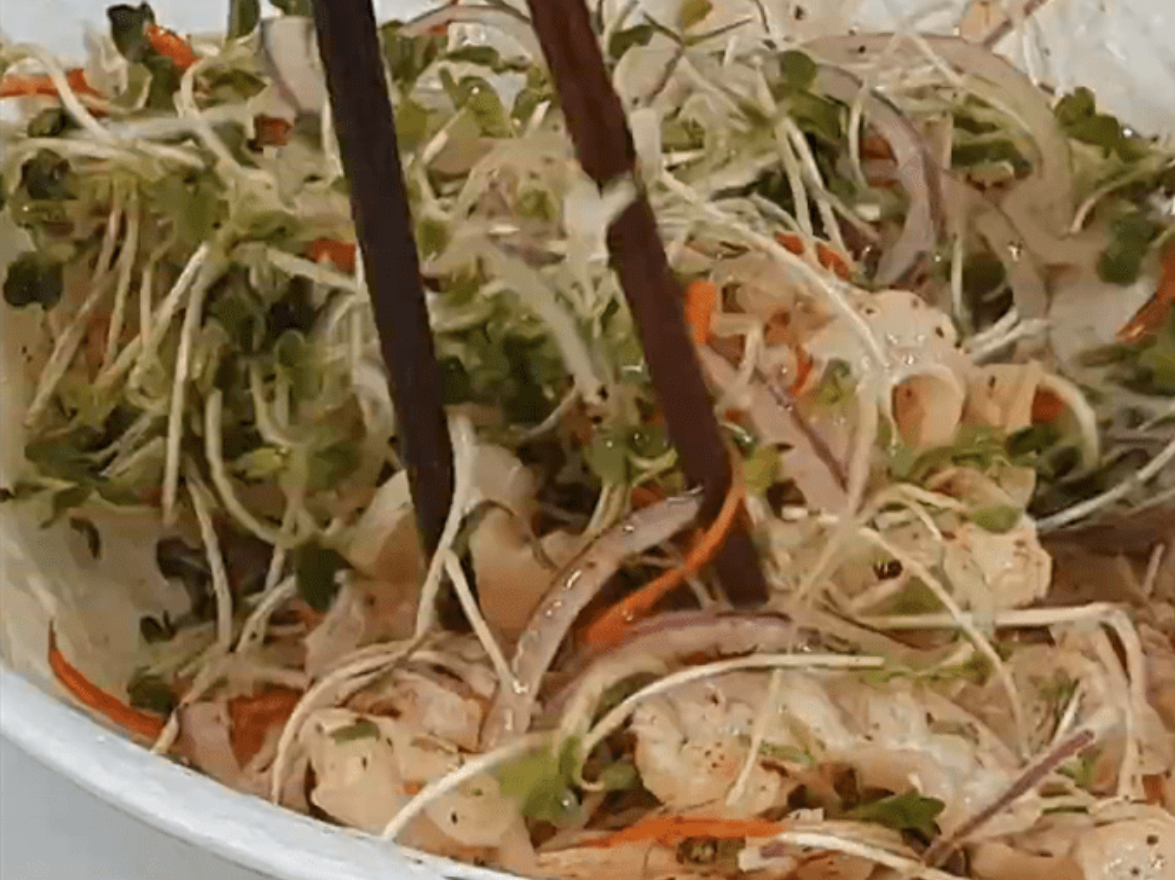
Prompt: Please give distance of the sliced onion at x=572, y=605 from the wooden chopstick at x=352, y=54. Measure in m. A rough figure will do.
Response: Straight line: 0.10 m.

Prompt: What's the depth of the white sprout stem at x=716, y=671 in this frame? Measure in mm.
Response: Close to 399 mm.

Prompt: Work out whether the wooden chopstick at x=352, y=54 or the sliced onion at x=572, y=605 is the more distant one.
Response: Looks like the sliced onion.

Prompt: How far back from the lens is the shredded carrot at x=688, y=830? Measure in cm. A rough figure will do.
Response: 39 cm.

